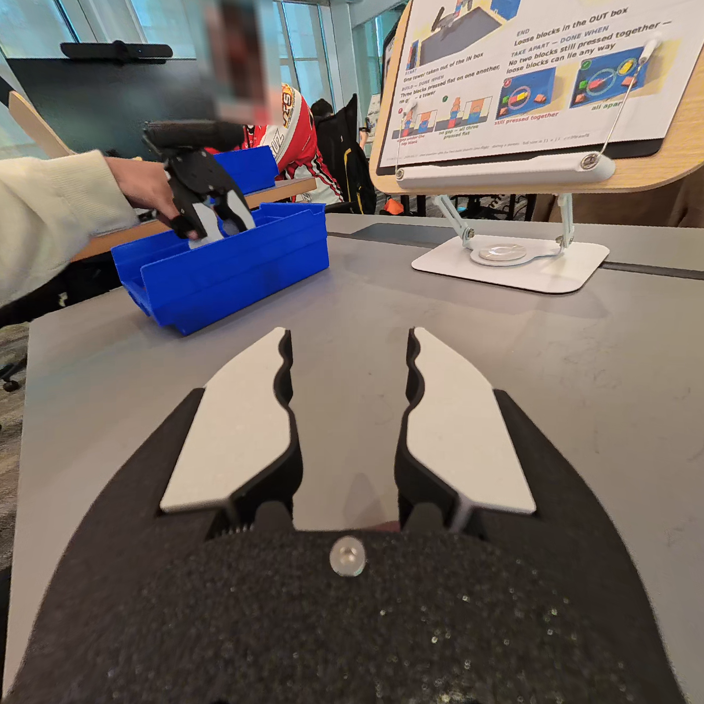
As far as I can tell, the surface at (528, 472) is 0.067 meters from the camera.
The surface at (217, 285) is farther from the camera than the surface at (157, 277) by 0.055 meters.
Of the surface at (193, 360) and the surface at (677, 666), the one farther from the camera is the surface at (193, 360).
The estimated depth of the surface at (96, 203) from the camera is 0.363 meters.
The estimated depth of the surface at (1, 542) from the camera is 1.024 meters.
